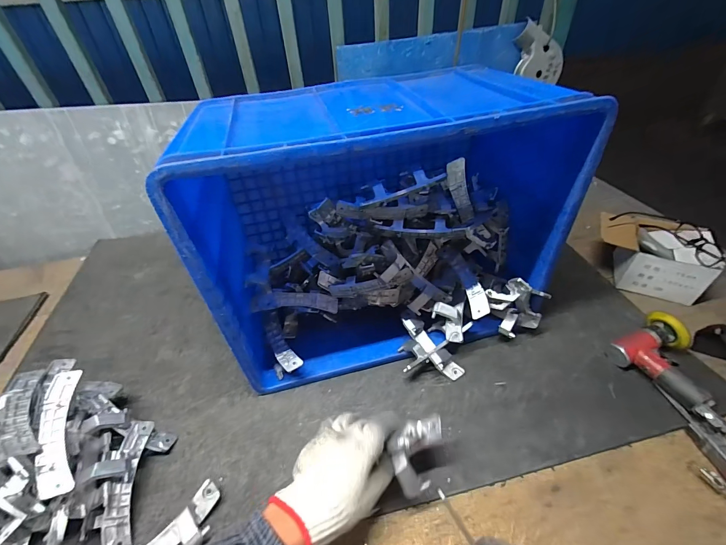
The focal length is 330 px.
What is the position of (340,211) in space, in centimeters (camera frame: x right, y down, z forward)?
(-3.8, -10.3, 55.8)

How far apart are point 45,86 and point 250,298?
744 mm

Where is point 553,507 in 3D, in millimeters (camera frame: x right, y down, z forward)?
(247, 304, 427)

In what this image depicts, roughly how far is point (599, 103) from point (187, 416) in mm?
731

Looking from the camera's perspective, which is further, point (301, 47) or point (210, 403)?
point (301, 47)

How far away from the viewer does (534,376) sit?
57.7cm

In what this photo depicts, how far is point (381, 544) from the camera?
0.410m

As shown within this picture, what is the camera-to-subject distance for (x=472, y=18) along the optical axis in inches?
32.94

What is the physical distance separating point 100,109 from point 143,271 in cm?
38.9

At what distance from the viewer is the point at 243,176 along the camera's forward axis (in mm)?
608

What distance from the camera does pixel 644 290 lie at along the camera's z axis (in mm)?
687

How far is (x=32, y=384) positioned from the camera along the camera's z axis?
46.7cm

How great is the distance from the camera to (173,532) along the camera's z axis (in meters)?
0.416

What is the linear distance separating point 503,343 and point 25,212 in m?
1.183

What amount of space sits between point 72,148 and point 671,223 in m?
1.364

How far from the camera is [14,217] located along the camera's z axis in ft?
2.727

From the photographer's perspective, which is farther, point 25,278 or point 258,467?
point 25,278

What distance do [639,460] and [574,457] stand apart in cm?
8.8

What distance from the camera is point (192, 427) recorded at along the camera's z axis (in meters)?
0.532

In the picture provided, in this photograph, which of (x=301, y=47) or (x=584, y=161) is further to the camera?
(x=301, y=47)

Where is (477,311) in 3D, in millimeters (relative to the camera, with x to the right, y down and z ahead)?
(190, 66, 549)

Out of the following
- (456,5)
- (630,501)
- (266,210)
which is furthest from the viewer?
(456,5)

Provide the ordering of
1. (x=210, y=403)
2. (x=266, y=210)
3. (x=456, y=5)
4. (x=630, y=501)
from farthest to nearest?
(x=456, y=5)
(x=266, y=210)
(x=210, y=403)
(x=630, y=501)
